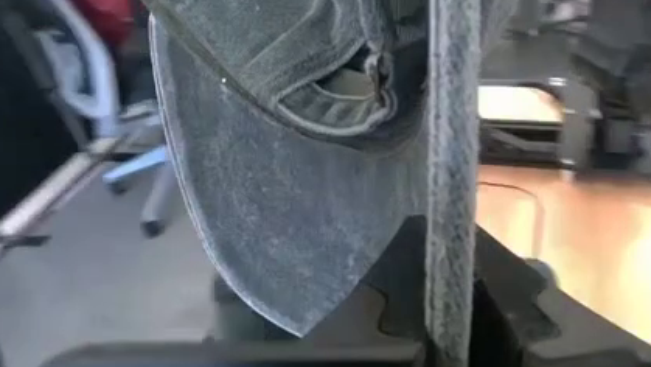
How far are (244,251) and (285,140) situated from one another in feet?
0.141

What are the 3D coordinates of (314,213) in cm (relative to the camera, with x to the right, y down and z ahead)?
(-0.3, 1.0, 16.8)

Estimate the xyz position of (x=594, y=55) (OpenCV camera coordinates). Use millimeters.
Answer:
(276, -132, 483)

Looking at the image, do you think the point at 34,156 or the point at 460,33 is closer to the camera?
the point at 460,33

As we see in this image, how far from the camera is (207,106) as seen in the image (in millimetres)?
172

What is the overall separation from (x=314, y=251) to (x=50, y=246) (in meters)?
2.178

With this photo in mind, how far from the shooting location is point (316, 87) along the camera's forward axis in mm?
147

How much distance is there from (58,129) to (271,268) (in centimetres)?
249.7

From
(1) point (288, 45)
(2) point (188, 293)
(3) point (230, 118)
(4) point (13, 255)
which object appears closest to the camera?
(1) point (288, 45)

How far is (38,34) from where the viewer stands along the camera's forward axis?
7.159 ft

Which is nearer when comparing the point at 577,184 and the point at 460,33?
the point at 460,33

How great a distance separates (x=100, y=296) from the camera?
1786mm

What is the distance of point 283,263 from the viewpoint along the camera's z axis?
176 millimetres

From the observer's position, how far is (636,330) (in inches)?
15.84

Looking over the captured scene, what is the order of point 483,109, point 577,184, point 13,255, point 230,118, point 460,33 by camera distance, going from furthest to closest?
point 13,255 → point 483,109 → point 577,184 → point 230,118 → point 460,33

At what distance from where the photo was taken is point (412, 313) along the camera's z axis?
2.61 inches

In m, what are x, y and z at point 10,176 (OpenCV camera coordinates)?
(-1.277, -0.031, 2.211)

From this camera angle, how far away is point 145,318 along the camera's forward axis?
1662mm

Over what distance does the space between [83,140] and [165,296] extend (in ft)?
3.693

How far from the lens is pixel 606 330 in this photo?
6.0cm

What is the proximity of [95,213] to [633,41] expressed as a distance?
2136mm

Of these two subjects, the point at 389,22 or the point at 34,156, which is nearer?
the point at 389,22

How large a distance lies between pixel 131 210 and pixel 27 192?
1.671ft
